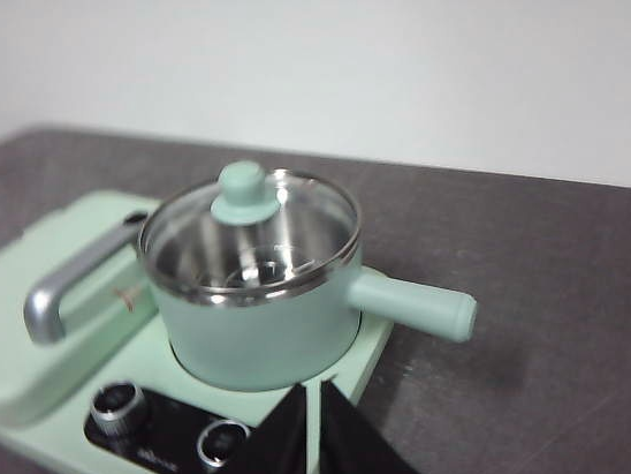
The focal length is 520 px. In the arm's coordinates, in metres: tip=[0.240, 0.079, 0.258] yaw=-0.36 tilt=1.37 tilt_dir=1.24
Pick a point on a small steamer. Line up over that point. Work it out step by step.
Small steamer: at (257, 317)
Going straight down, the gripper lands: below the image
Offset right in the image: about -0.046 m
Offset up in the image: about 0.168 m
Image right, in the arm's axes = (cos(yaw), sin(yaw)) = (cos(-0.36), sin(-0.36)) = (0.936, -0.352)
Image up, in the arm's axes = (-sin(yaw), cos(yaw)) = (0.352, 0.936)
Move = offset right * image right + offset up * image up = -0.046 * (0.936, -0.352) + 0.168 * (0.352, 0.936) = (0.016, 0.173) m
New position = tip + move = (0.240, 0.079) + (0.016, 0.173) = (0.256, 0.252) m
Distance to move = sqrt(0.016^2 + 0.173^2) = 0.174 m
Lined up before the move (within 0.02 m)? 0.174 >= 0.02, so no
